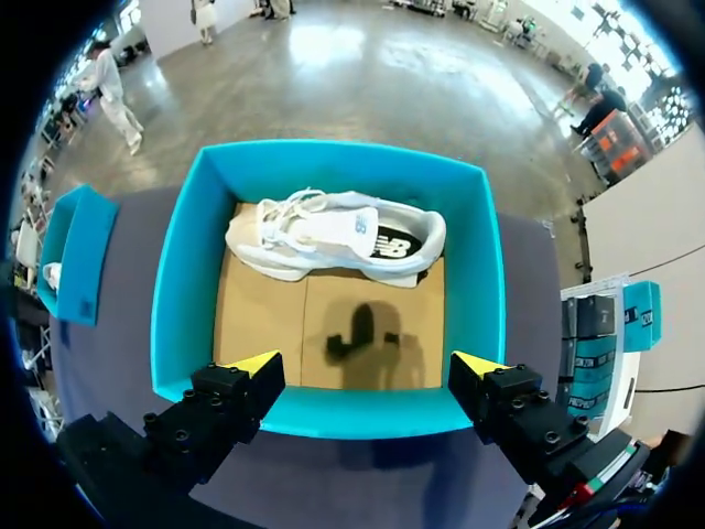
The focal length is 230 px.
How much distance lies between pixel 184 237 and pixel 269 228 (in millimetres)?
112

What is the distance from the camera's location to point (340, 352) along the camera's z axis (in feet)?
1.01

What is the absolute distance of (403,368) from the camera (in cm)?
31.4

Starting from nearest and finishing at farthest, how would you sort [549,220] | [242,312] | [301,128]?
1. [242,312]
2. [301,128]
3. [549,220]

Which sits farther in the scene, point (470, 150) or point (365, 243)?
point (470, 150)

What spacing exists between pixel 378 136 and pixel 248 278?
146.8 cm

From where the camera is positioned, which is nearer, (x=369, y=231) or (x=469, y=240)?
(x=369, y=231)

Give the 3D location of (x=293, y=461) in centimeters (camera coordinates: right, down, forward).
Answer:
(-11.8, 30.1, 26.1)

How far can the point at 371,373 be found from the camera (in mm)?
308

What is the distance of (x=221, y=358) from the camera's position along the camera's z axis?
28.0cm

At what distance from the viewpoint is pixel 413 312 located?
0.34 m

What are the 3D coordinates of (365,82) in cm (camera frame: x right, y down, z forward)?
(-2.6, -170.9, 158.9)

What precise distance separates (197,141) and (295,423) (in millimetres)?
2011

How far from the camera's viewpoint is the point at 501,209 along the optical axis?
4.574 ft

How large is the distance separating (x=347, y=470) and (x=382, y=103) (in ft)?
6.91

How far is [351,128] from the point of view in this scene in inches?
55.20

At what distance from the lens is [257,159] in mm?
246

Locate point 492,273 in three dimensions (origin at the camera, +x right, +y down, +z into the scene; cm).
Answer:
(13.8, 0.3, 23.1)

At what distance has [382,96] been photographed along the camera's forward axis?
1551 millimetres

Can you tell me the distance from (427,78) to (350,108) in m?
1.11

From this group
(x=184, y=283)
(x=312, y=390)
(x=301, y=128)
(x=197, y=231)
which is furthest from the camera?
(x=301, y=128)

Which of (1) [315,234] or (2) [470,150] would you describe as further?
(2) [470,150]

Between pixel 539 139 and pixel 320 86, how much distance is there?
2384 mm
